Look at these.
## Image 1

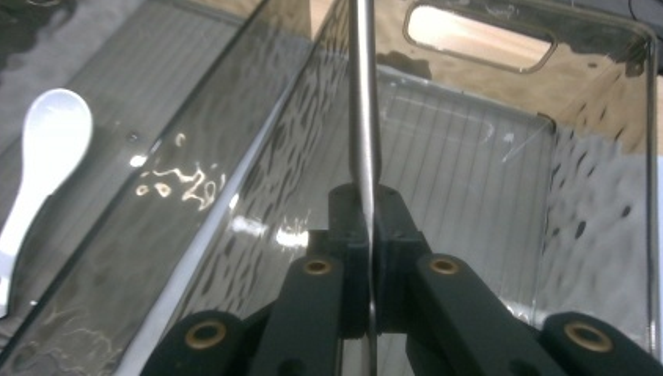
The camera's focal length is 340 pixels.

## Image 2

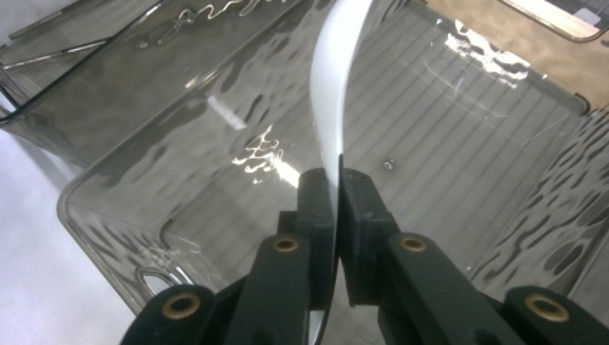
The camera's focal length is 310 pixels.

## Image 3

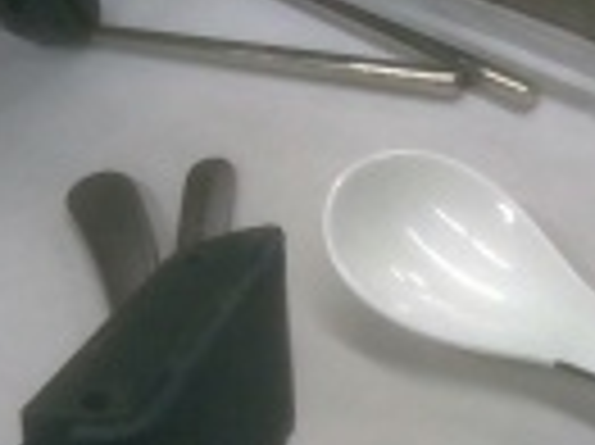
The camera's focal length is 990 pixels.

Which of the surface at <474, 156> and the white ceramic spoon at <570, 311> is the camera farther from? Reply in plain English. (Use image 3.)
The surface at <474, 156> is deeper.
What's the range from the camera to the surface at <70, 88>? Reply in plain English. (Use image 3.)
It's about 32.4 cm away.
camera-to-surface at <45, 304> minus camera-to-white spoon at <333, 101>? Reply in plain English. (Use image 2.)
The gap is 7.9 cm.
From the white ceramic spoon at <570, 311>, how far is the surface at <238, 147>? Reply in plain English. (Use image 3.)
Just about 11.3 cm.
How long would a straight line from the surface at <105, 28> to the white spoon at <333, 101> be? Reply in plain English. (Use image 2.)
Roughly 23.6 cm.
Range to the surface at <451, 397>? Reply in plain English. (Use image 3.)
Around 20.7 cm.
